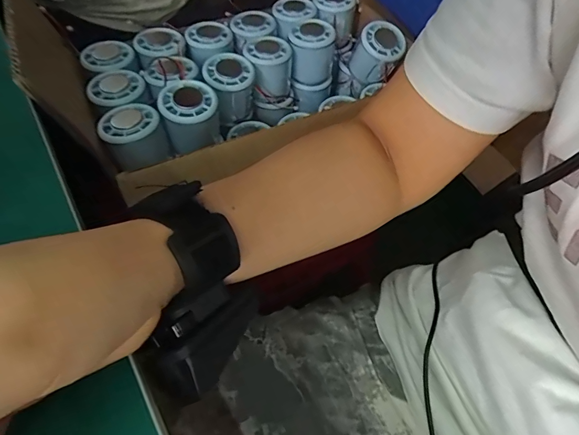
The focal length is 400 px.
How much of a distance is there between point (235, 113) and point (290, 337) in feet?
0.86

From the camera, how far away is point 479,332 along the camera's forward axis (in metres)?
0.28

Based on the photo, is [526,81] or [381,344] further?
[381,344]

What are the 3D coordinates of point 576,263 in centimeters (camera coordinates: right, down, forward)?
(14.7, 2.4, 20.3)

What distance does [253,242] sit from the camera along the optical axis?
22.0 centimetres

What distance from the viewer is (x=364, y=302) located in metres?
0.39

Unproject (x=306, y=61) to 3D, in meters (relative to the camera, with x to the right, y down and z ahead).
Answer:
(0.020, -0.191, 0.485)

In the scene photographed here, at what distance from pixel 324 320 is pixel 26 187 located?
0.37m

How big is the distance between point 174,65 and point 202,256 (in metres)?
0.32

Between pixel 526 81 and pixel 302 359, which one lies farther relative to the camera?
pixel 302 359

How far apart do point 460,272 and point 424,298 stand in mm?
37

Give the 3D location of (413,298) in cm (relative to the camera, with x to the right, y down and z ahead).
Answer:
(11.0, 7.1, 35.1)

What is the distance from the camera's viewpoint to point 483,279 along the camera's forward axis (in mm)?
300

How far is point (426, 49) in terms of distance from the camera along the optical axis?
0.25 meters

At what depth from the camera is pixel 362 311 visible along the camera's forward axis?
38.5cm

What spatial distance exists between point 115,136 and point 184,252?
24.2 centimetres

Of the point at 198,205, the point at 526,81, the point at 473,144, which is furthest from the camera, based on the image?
the point at 473,144

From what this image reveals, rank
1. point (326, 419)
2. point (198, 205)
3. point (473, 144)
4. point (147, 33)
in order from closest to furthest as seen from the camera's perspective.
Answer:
point (198, 205)
point (473, 144)
point (326, 419)
point (147, 33)

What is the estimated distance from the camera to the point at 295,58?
1.581 ft

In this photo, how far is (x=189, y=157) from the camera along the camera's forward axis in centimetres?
37.3

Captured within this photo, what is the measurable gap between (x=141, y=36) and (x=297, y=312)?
367 mm

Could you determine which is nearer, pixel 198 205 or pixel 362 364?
pixel 198 205

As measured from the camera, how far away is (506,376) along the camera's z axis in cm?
25.5
